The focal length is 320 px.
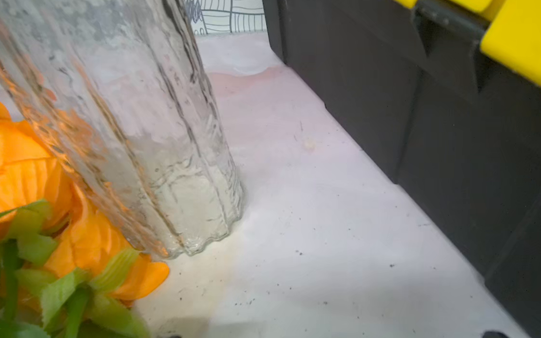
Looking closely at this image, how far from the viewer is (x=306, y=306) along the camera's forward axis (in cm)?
17.7

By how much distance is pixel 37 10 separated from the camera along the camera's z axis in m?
0.11

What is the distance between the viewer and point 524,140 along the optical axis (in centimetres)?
9.1

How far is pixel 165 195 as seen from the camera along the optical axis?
17.0 centimetres

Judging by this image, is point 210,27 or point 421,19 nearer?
point 421,19

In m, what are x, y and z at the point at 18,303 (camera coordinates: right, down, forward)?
(-0.110, 0.056, 0.168)

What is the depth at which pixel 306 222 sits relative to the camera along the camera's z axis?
0.692 ft

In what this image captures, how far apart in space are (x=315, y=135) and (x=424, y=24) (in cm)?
15.8

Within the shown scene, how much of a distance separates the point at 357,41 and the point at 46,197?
175 mm

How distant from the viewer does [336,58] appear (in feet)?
0.72

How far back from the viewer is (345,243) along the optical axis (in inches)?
7.75

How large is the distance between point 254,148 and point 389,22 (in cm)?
15.1

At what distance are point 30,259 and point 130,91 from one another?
9.3cm

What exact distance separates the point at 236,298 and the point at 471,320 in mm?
128

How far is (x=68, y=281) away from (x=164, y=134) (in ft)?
0.24

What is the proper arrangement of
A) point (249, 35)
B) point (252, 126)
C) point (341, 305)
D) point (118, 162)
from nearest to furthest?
point (118, 162) → point (341, 305) → point (252, 126) → point (249, 35)

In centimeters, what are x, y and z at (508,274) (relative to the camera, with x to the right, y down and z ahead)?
(11.6, 4.8, 14.0)

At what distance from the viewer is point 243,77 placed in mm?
330

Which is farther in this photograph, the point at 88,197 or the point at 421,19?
the point at 88,197

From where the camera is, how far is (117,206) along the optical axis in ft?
0.58

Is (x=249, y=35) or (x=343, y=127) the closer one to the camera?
(x=343, y=127)

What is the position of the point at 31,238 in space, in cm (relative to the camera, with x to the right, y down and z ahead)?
(-10.6, 2.9, 16.8)

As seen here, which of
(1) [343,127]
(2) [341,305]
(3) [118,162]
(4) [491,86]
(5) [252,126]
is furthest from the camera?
(5) [252,126]
